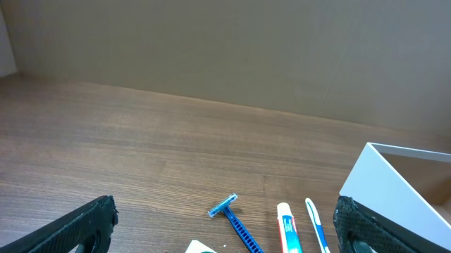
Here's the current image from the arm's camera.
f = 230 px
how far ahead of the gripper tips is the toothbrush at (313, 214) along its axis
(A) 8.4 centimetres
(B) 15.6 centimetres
(B)
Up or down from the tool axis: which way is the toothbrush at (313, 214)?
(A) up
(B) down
(B)
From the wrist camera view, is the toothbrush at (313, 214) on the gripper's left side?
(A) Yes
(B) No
(B)
